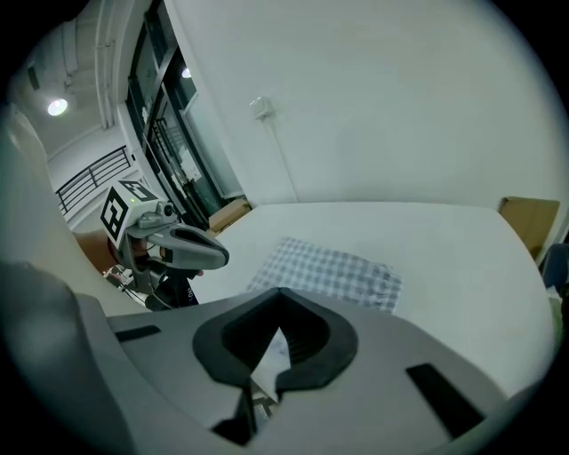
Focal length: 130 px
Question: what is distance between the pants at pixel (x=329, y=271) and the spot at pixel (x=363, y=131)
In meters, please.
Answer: ~0.499 meters

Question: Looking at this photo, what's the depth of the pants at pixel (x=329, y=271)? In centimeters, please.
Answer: ~26.0 centimeters

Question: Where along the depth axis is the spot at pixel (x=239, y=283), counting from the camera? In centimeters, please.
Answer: ~34.4 centimeters

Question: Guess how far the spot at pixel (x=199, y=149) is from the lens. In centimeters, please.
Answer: ~137.4 centimeters

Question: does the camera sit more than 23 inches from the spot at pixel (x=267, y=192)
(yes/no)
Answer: yes

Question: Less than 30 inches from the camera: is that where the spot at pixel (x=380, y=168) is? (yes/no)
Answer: yes

